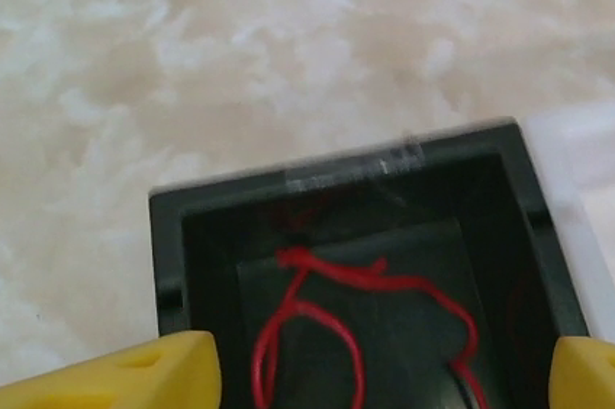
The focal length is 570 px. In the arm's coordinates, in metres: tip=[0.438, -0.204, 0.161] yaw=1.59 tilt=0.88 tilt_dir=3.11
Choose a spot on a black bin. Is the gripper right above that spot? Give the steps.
Black bin: pixel (348, 192)
Spot straight below the gripper: (359, 390)
Gap right in the image ≈ -0.007 m
Gap up in the image ≈ 0.058 m
Image right, in the arm's axes = (cos(yaw), sin(yaw)) = (cos(1.59), sin(1.59)) = (-0.019, 1.000)
Image up, in the arm's axes = (-sin(yaw), cos(yaw)) = (-1.000, -0.019)
Move = gap right × image right + gap up × image up = -0.007 × (-0.019, 1.000) + 0.058 × (-1.000, -0.019) = (-0.058, -0.008) m
Goal = tip + move = (0.438, -0.204) + (-0.058, -0.008) = (0.380, -0.212) m
Distance to move = √((-0.058)² + (-0.008)²) = 0.059 m
Lined up (within 0.02 m)? 0.059 ≥ 0.02, so no
